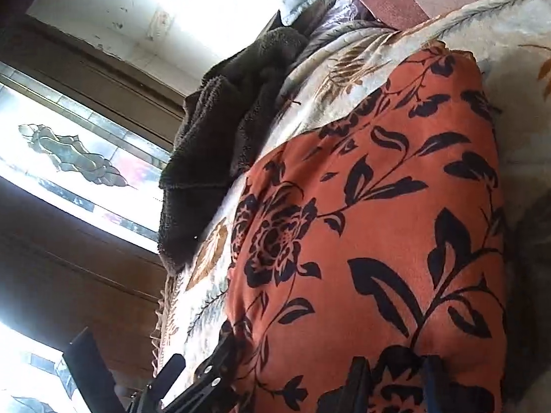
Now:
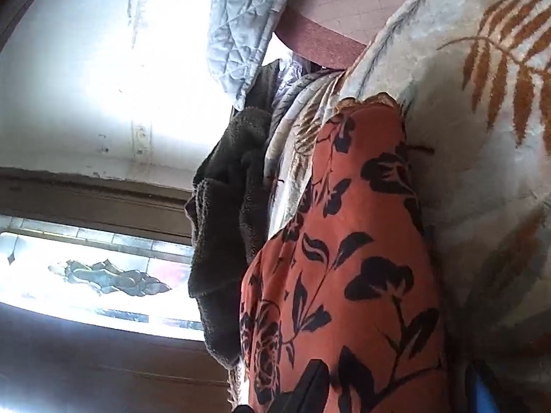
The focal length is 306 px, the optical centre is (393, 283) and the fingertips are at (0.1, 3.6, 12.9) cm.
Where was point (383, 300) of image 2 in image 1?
[481, 184]
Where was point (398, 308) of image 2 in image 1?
[490, 195]
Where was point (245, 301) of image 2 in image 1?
[252, 184]
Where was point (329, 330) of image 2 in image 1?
[424, 192]
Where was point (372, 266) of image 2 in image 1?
[472, 158]
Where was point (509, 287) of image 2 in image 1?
out of view
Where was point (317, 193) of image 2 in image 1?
[390, 101]
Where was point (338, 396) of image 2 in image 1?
[429, 251]
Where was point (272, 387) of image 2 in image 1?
[277, 267]
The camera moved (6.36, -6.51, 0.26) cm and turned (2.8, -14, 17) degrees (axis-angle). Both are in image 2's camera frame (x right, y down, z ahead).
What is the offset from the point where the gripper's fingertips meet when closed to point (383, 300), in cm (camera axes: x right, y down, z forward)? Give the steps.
Same point in image 1: (481, 184)
Lens distortion: small
Corrected for the turn = (481, 184) rotated by (-2.8, 14, -17) degrees = (531, 157)
Disparity in x = 531 − 383 = 148 px
Pixels from centre = 531 − 393 = 138 px
Depth = (focal length × move right − pixels from centre × move ahead) ÷ disparity = (306 × 6.36 − 138 × 0.26) ÷ 148 = (1946.16 − 35.88) ÷ 148 = 1910.28 ÷ 148 = 12.9 cm
Right of the camera = (x − centre x) × depth ÷ focal length = (383 − 393) × 12.9 ÷ 306 = -0.4 cm
Down from the camera = (y − centre y) × depth ÷ focal length = (300 − 283) × 12.9 ÷ 306 = 0.7 cm
Offset = (right, down, depth) − fingertips = (-0.4, 0.7, 12.9) − (0.1, 3.6, 12.9) = (-0.5, -2.9, 0.0) cm
Between the fingers? no
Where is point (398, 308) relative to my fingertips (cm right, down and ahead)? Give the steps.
Same point in image 1: (490, 195)
Lens distortion: small
Corrected for the turn = (490, 195) rotated by (-2.8, 14, -17) degrees = (545, 164)
Disparity in x = 545 − 398 = 147 px
Pixels from centre = 545 − 393 = 152 px
Depth = (focal length × move right − pixels from centre × move ahead) ÷ disparity = (306 × 6.36 − 152 × 0.26) ÷ 147 = (1946.16 − 39.52) ÷ 147 = 1906.64 ÷ 147 = 13.0 cm
Right of the camera = (x − centre x) × depth ÷ focal length = (398 − 393) × 13.0 ÷ 306 = 0.2 cm
Down from the camera = (y − centre y) × depth ÷ focal length = (308 − 283) × 13.0 ÷ 306 = 1.1 cm
Offset = (right, down, depth) − fingertips = (0.2, 1.1, 13.0) − (0.1, 3.6, 12.9) = (0.1, -2.5, 0.1) cm
Between the fingers? no
